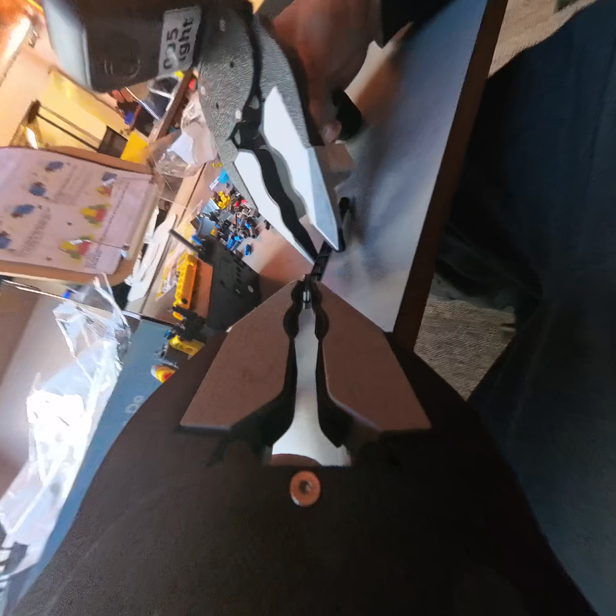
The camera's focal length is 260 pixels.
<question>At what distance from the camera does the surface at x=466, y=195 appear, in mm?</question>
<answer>Depth: 241 mm.</answer>
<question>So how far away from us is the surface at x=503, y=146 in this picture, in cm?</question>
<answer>Depth: 21.6 cm.</answer>
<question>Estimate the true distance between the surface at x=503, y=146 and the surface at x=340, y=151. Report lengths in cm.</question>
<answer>14.4 cm</answer>
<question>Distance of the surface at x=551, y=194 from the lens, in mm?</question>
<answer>Approximately 188 mm.</answer>
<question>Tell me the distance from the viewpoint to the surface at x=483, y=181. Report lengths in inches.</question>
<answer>Roughly 9.0 in from the viewpoint.</answer>
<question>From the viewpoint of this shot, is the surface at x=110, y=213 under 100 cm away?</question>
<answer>yes</answer>
